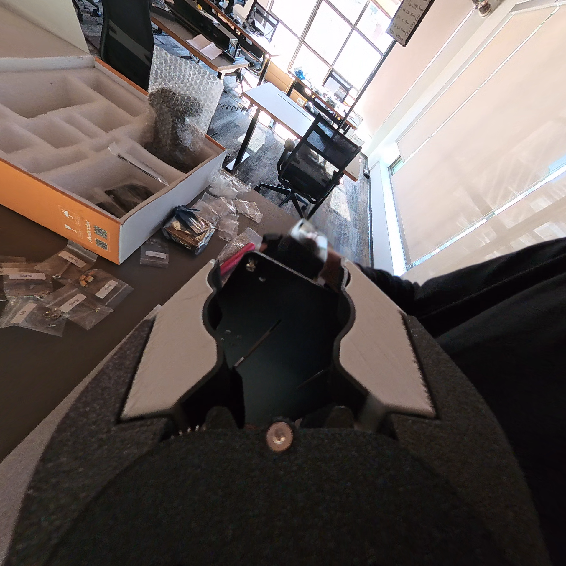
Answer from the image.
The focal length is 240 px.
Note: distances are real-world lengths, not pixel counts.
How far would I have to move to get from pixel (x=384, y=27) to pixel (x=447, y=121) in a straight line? 8.5 ft
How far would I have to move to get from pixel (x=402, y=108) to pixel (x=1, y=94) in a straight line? 20.8 ft
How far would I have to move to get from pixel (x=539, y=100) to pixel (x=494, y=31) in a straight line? 8.5 ft
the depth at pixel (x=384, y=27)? 14.2 ft
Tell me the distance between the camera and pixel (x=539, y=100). 7.0 ft
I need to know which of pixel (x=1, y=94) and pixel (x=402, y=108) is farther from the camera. pixel (x=402, y=108)
